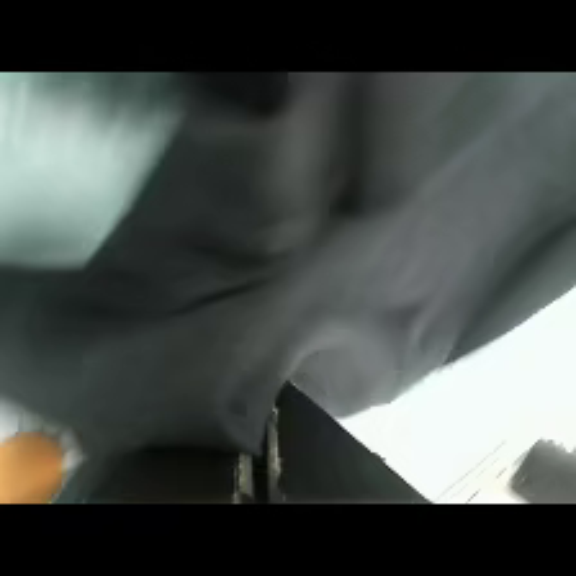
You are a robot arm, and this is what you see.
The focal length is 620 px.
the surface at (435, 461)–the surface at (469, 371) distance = 77 millimetres
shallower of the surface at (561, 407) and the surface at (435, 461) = the surface at (435, 461)
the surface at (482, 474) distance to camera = 583 millimetres
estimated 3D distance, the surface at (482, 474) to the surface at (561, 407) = 189 millimetres
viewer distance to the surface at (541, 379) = 623 millimetres
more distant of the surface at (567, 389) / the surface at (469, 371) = the surface at (567, 389)
